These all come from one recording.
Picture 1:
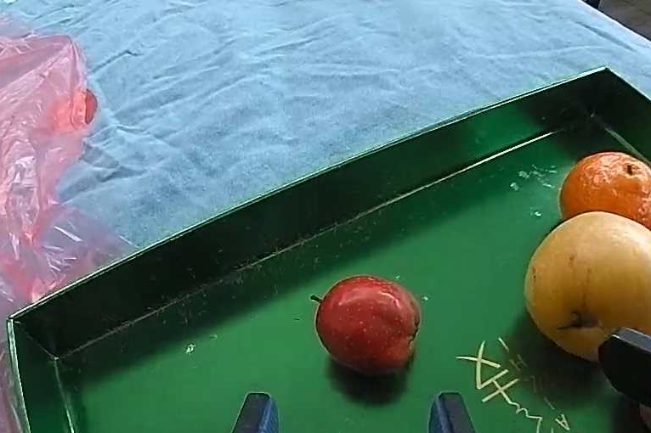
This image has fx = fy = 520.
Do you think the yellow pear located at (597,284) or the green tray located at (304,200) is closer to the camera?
The yellow pear
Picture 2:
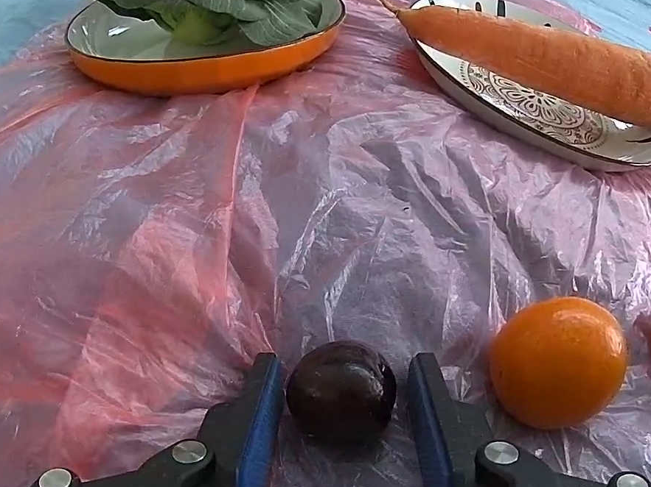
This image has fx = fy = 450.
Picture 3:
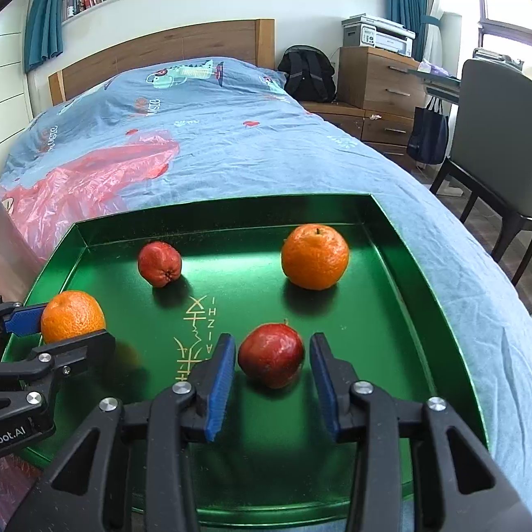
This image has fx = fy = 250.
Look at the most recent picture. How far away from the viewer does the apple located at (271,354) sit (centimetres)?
11.3 cm
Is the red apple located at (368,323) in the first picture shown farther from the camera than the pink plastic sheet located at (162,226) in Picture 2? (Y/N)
Y
